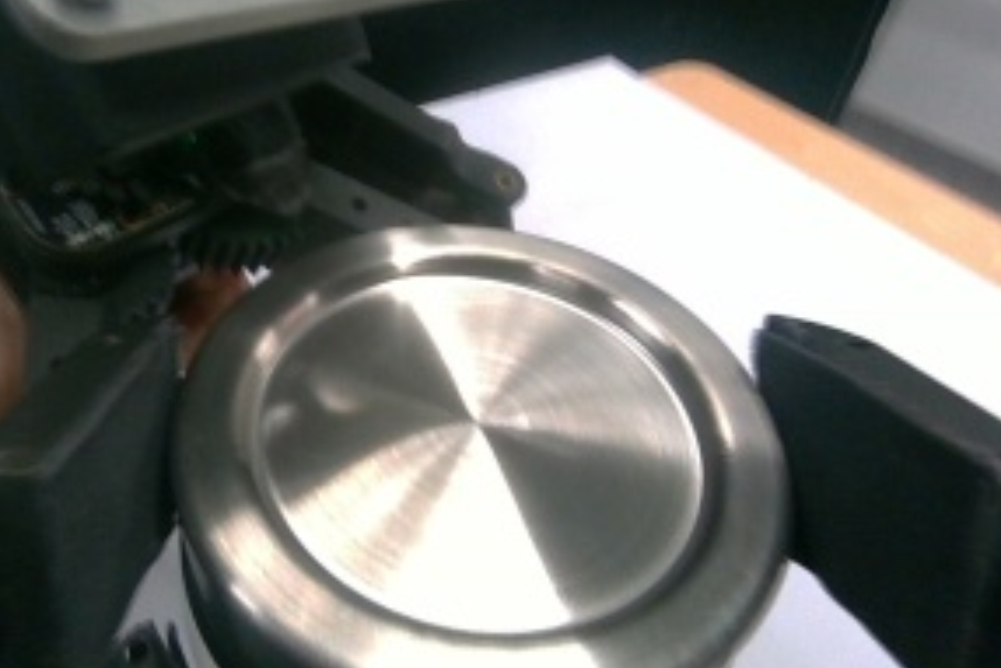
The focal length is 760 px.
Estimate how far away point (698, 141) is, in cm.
51.3
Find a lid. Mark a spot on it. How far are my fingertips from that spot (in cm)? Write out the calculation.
Where the fingertips would meet: at (457, 376), depth ≈ 11.2 cm
Lid: at (484, 473), depth ≈ 8.0 cm
Forward = object depth - fingertip depth = 8.0 - 11.2 = -3.2 cm
Right of the fingertips ≈ 0.0 cm
Down from the fingertips ≈ 0.8 cm
Total distance = √(forward² + right² + down²) = √((-3.2)² + 0.0² + 0.8²) = 3.3 cm
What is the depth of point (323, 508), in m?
0.076
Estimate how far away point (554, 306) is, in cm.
9.6
